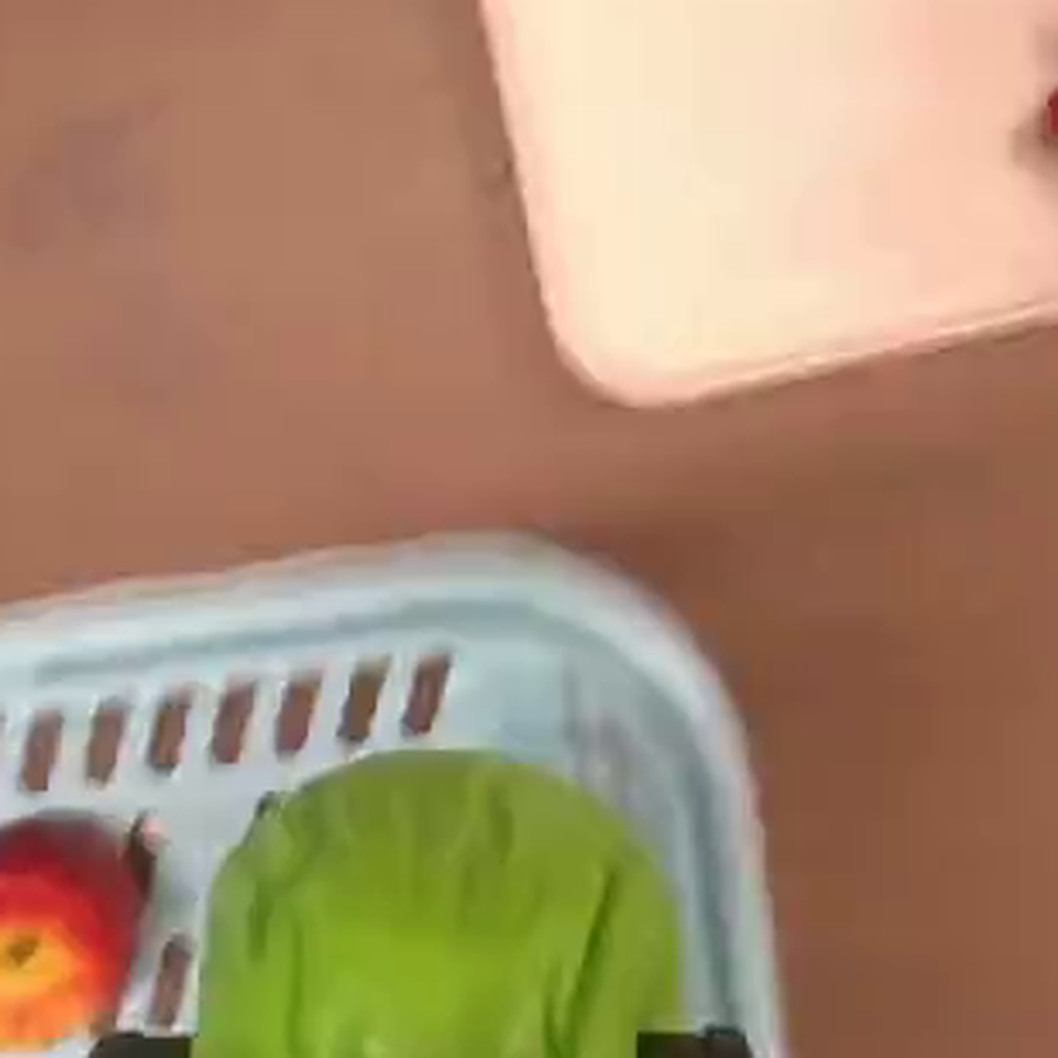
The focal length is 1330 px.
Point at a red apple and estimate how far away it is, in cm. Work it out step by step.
Position in the image: (25, 929)
Endpoints: (30, 823), (30, 1052)
Apparent size = 1052 − 823 = 229 px
Actual size ≈ 7.0 cm
Depth = focal length × actual size / apparent size = 1330 × 7.0 / 229 = 40.7 cm
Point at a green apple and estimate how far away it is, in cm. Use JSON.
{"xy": [426, 1032], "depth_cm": 12.3}
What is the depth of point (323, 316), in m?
0.41
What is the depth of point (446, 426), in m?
0.42
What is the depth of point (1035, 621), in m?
0.44
